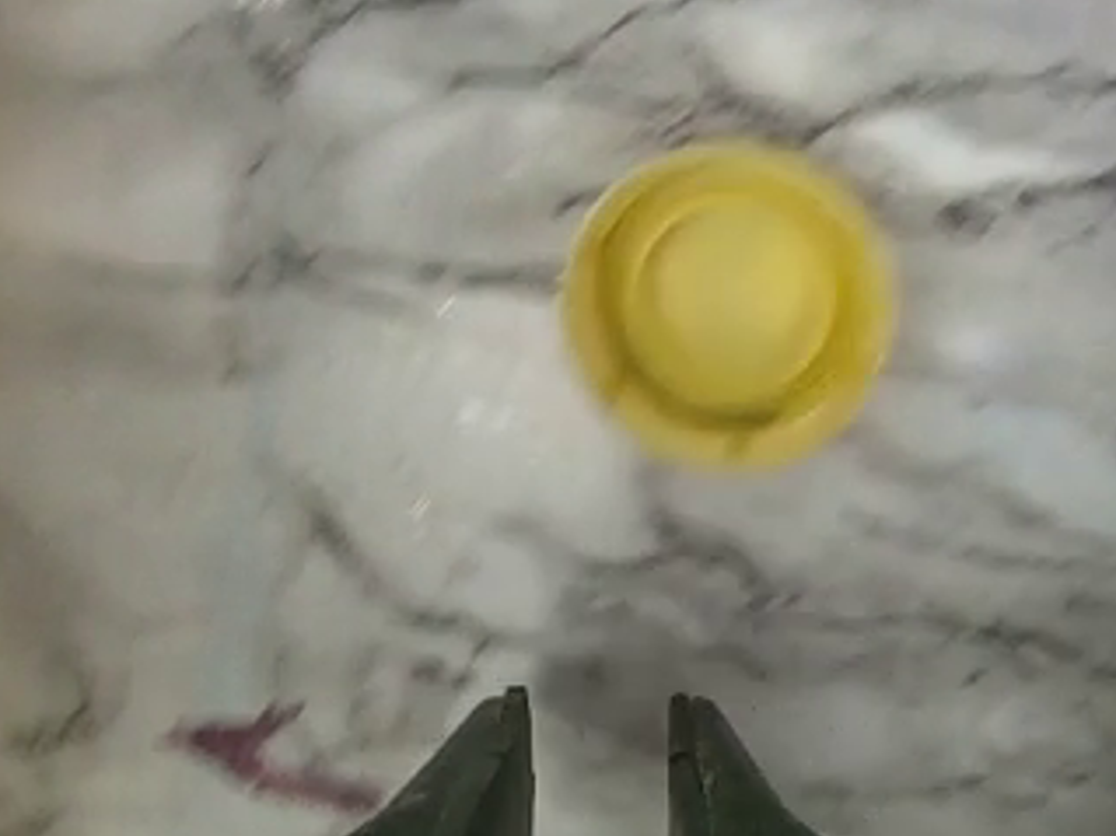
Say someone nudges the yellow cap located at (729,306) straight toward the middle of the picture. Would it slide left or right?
Left.

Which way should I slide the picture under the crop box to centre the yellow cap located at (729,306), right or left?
Left.

